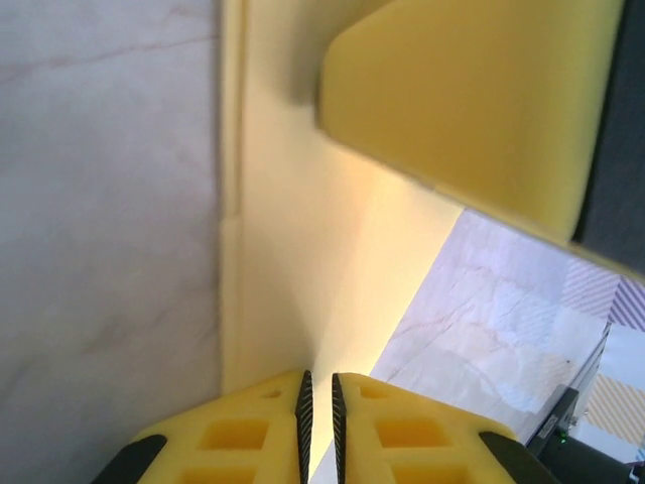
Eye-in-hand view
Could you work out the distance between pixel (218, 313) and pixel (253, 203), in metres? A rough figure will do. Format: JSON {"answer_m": 0.02}
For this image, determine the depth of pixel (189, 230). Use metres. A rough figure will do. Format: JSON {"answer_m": 0.06}
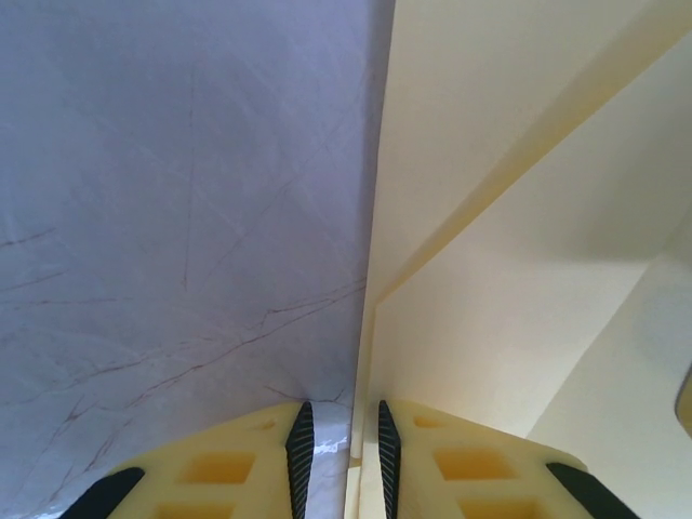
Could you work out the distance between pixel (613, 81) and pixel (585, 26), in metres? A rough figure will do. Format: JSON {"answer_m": 0.01}
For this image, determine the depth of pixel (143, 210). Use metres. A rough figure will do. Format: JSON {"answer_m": 0.07}
